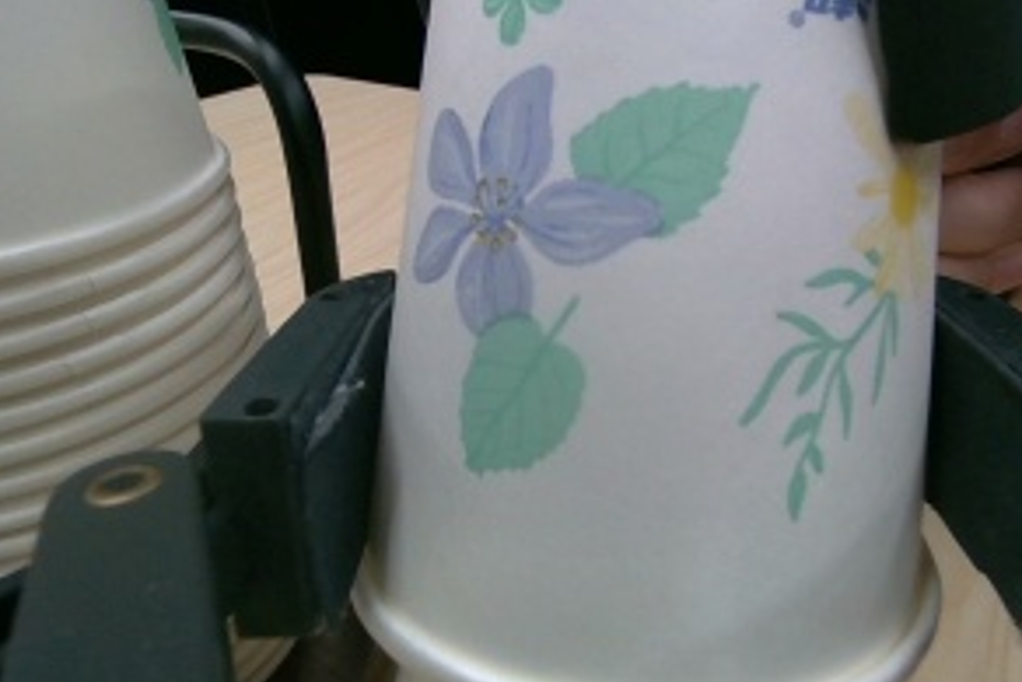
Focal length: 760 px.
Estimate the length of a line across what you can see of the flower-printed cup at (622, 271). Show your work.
True size ≈ 5.0 cm
Opposite edges: (400, 271), (932, 271)
Size in pixels = 932 − 400 = 532 px
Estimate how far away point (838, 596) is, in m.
0.068
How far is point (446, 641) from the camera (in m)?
0.073
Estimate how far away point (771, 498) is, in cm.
6.4
